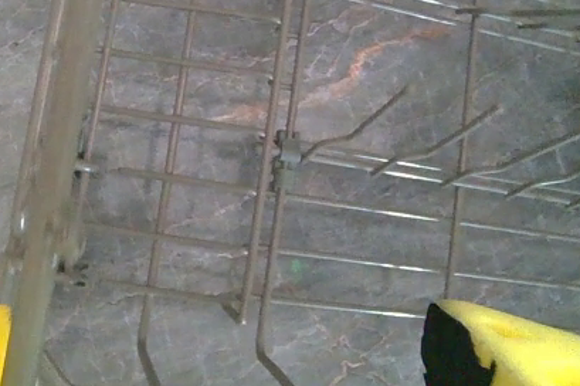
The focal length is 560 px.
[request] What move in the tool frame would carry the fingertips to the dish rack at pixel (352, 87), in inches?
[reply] right: 3.3 in, down: 2.4 in, forward: 10.1 in
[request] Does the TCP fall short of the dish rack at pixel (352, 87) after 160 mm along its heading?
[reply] yes
